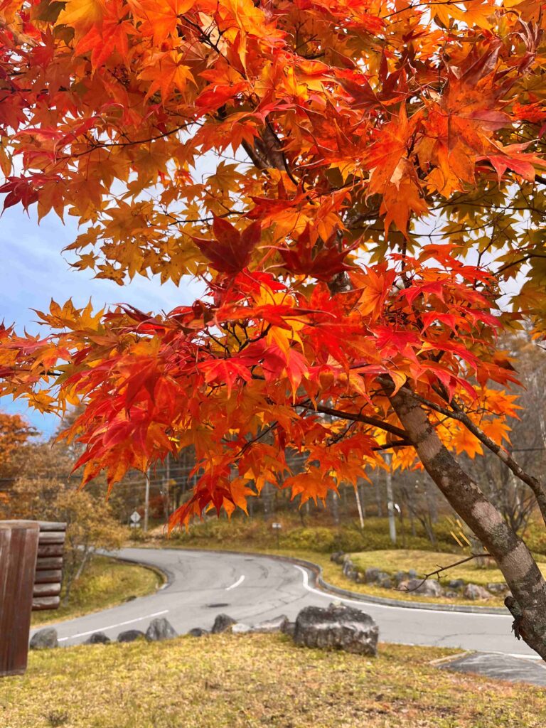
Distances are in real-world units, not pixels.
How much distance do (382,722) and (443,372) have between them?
10.7ft

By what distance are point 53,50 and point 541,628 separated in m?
2.54

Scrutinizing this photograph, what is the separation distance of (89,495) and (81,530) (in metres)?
1.73

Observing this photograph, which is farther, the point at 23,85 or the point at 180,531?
the point at 180,531

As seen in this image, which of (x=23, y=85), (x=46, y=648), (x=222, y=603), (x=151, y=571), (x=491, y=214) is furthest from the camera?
(x=151, y=571)

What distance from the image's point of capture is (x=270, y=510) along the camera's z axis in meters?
29.0

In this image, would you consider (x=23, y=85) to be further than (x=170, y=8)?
Yes

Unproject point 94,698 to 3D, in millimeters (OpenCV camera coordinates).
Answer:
(-1582, 2960, 4355)

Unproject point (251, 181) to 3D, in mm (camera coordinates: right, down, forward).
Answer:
(-97, -816, 2203)

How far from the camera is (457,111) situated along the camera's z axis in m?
1.01

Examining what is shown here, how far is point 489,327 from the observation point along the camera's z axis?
89.6 inches

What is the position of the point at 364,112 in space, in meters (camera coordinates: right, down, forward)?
(0.24, -0.65, 1.27)

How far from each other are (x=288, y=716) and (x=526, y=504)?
12.8 m

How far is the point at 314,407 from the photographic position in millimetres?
1633

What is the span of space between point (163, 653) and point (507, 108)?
6.49 meters

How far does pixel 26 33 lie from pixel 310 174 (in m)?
1.27

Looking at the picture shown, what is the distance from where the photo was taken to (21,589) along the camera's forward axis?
276 cm

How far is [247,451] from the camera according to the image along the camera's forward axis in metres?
1.80

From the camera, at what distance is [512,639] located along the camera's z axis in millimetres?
7738

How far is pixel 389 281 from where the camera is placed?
1356 mm

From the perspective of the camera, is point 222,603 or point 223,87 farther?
point 222,603

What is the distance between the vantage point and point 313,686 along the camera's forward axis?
4.46m

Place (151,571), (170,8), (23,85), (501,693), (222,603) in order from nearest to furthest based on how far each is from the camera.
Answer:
(170,8) < (23,85) < (501,693) < (222,603) < (151,571)
